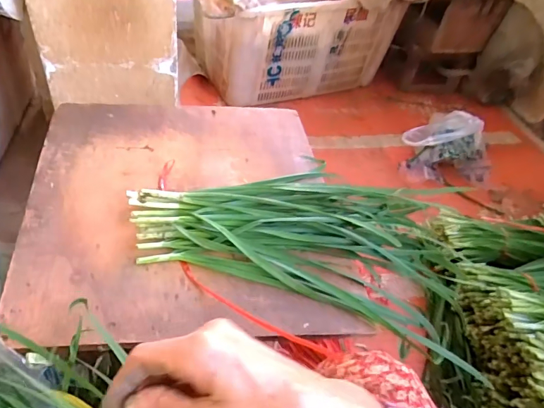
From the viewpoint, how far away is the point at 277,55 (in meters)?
1.281

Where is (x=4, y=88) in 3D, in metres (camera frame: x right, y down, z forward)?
(-0.754, -0.327, 1.062)

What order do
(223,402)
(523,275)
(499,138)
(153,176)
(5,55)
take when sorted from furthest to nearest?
(499,138), (5,55), (523,275), (153,176), (223,402)

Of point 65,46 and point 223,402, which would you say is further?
point 65,46

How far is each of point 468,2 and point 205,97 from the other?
81.9cm

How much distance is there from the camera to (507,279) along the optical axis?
86.2cm

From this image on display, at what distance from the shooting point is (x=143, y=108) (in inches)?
27.56

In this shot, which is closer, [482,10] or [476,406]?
[476,406]

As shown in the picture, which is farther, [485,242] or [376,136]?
[376,136]

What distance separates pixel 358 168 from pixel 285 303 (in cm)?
83.3

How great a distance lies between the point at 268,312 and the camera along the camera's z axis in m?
0.471

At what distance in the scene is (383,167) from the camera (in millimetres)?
1266

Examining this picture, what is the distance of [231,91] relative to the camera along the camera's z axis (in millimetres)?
1349

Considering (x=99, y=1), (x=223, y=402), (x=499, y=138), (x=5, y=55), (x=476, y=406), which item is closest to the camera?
(x=223, y=402)

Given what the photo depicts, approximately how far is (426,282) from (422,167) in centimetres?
72.6

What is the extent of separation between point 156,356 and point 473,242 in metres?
0.824

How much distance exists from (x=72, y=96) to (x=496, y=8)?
1.244 metres

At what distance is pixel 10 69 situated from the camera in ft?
3.518

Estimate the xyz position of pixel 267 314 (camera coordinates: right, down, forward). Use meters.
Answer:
(-0.008, 0.126, 0.468)

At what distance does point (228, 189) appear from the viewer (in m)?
0.539

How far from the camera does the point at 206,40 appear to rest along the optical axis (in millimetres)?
1357

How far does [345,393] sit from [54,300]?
0.338 metres

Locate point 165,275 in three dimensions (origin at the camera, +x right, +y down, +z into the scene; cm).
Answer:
(-12.9, 8.6, 47.7)
